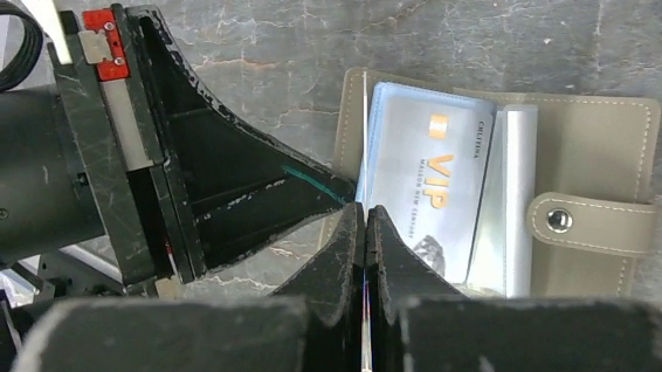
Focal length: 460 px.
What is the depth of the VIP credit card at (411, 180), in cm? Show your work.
Real size: about 5.9 cm
Edge pixels: (363, 172), (481, 193)
Apparent size = sqrt((481 - 363)^2 + (193 - 172)^2) = 120 px
Depth = focal length * real size / apparent size = 460 * 5.9 / 120 = 22.6 cm
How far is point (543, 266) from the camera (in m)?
0.225
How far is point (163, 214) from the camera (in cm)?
15.8
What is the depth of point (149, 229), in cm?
15.6
